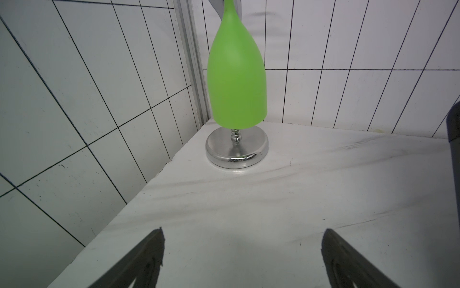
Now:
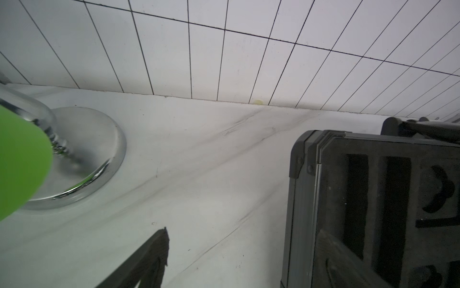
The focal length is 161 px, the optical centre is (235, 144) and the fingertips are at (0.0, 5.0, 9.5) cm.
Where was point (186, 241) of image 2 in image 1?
[320, 212]
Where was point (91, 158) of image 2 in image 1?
[250, 147]
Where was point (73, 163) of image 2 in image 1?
[237, 151]
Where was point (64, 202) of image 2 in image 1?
[235, 166]
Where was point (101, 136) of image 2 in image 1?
[258, 136]
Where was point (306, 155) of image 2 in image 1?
out of view
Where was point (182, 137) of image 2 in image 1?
[307, 147]
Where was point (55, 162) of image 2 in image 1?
[231, 146]
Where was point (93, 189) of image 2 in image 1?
[250, 164]
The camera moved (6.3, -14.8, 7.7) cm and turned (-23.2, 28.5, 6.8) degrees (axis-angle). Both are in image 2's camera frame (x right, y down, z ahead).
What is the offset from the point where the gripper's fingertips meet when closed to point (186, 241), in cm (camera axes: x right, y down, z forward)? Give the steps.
Match in image 1: (320, 212)
Lens distortion: small
Corrected for the turn = (320, 212) rotated by (23.2, -28.5, -6.8) degrees = (232, 134)
Disparity in y = 134 − 241 = -107 px
Pixels from centre = 134 − 144 = -10 px
Depth = (focal length × move down − pixels from centre × move ahead) / disparity = (161 × (-14.8) − (-10) × 7.7) / (-107) = (-2382.8 − (-77)) / (-107) = -2305.8 / (-107) = 21.5 cm
Right of the camera ≈ -6.5 cm
Down from the camera ≈ 12.1 cm
Offset = (right, down, depth) − fingertips = (-6.5, 12.1, 21.5) − (0.0, 5.0, 9.5) = (-6.5, 7.1, 12.0) cm
Would closing now pinch that exact spot? no
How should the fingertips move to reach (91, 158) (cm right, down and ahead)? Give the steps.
Match in image 1: (250, 147)
Lens distortion: small
Corrected for the turn = (250, 147) rotated by (23.2, -28.5, -6.8) degrees = (158, 78)
Disparity in y = 78 − 158 = -80 px
Pixels from centre = 78 − 144 = -66 px
Depth = (focal length × move down − pixels from centre × move ahead) / disparity = (161 × (-14.8) − (-66) × 7.7) / (-80) = (-2382.8 − (-508.2)) / (-80) = -1874.6 / (-80) = 23.4 cm
Right of the camera ≈ -21.0 cm
Down from the camera ≈ 1.9 cm
Offset = (right, down, depth) − fingertips = (-21.0, 1.9, 23.4) − (0.0, 5.0, 9.5) = (-21.0, -3.1, 13.9) cm
Would closing now pinch that exact spot? no
